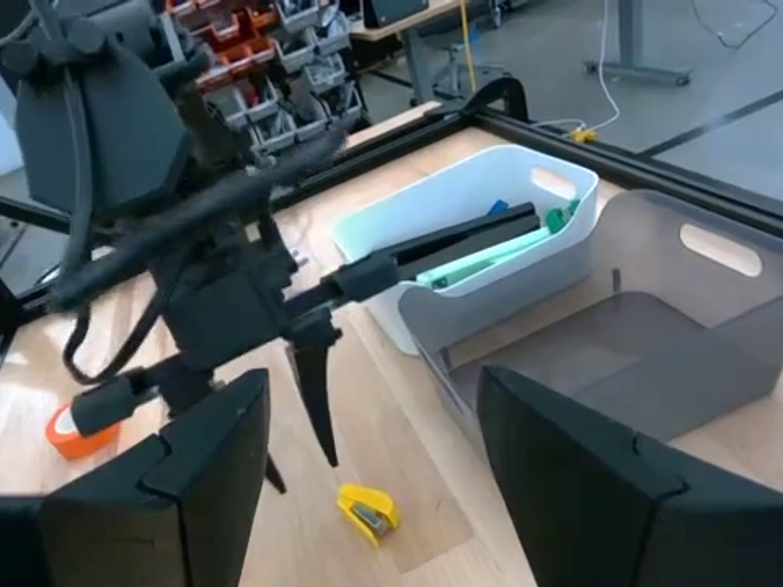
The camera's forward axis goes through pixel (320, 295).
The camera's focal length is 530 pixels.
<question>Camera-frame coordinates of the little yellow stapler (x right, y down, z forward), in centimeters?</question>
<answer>(2.5, 12.4, 31.4)</answer>
